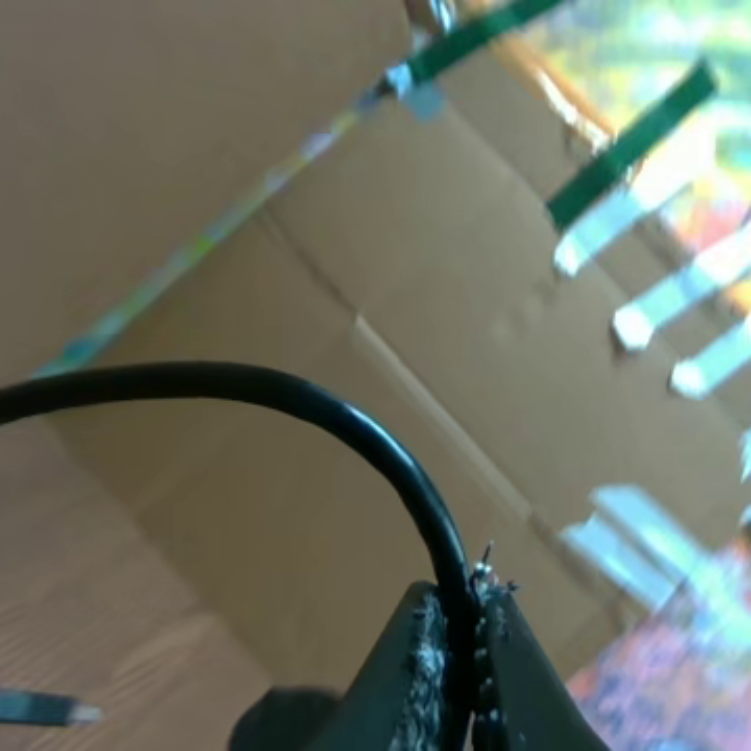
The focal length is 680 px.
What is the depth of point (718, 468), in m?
0.97
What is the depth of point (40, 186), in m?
0.62
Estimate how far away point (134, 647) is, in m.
0.79
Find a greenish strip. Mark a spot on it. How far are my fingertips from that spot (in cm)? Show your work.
Where the fingertips would meet: at (460, 616), depth: about 9.5 cm
Greenish strip: at (601, 174), depth: about 97.4 cm
Ahead = object depth - fingertip depth = 97.4 - 9.5 = 87.9 cm
Right of the fingertips: about 19.4 cm
Down from the fingertips: about -32.5 cm
Straight-line distance = sqrt(ahead^2 + right^2 + down^2) = sqrt(87.9^2 + 19.4^2 + (-32.5)^2) = 95.7 cm
